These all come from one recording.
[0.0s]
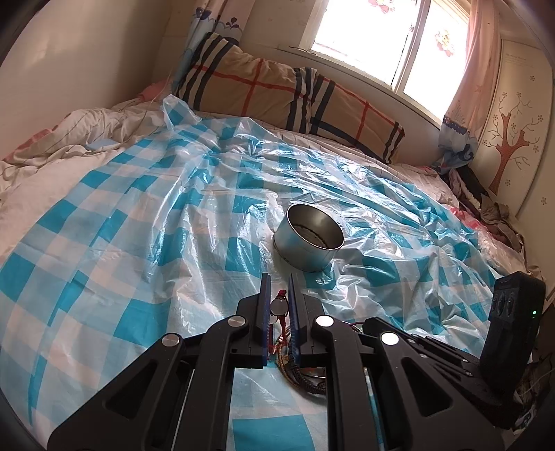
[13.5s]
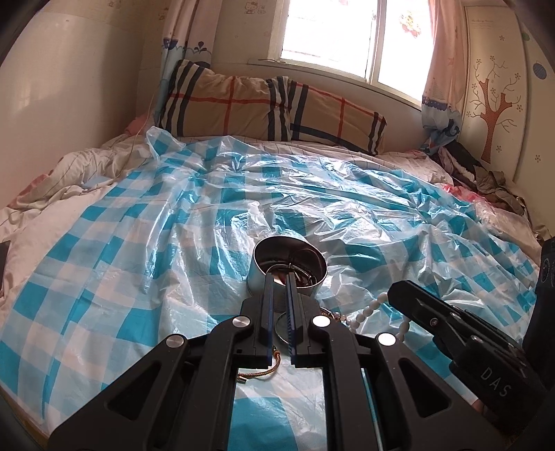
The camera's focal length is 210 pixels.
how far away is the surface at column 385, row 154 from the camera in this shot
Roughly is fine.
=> 111 centimetres
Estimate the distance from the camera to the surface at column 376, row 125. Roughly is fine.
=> 103 centimetres
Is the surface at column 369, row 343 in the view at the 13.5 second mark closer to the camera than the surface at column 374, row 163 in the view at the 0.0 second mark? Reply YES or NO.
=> YES
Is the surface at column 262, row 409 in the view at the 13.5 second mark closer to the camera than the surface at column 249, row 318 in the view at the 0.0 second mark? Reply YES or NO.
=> NO
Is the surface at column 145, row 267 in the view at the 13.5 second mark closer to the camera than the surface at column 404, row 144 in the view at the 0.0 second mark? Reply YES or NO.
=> YES
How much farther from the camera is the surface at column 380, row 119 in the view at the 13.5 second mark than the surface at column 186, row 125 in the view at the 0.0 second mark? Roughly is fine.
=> 40 centimetres
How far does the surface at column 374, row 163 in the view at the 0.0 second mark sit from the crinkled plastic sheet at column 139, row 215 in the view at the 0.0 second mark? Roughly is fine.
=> 89 centimetres
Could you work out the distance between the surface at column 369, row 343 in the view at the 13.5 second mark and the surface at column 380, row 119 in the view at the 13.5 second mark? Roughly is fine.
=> 129 centimetres
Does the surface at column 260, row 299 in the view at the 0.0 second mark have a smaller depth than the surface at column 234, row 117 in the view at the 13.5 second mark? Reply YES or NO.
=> YES
